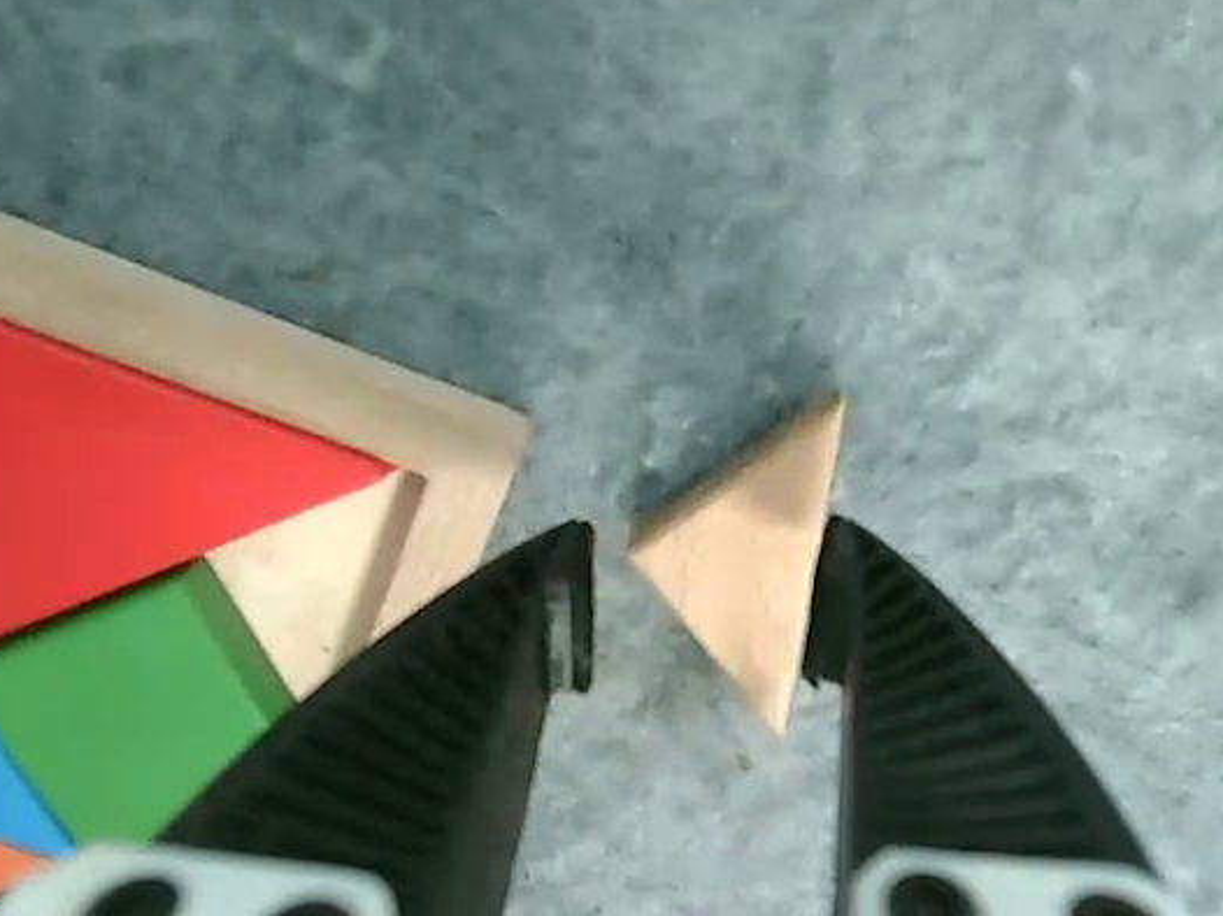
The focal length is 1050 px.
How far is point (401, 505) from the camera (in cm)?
14.1
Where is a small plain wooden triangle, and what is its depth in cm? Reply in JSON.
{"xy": [731, 554], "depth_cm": 13.5}
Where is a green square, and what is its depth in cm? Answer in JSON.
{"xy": [119, 705], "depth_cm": 14.0}
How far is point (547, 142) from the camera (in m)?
0.13
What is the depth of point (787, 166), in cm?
12.8
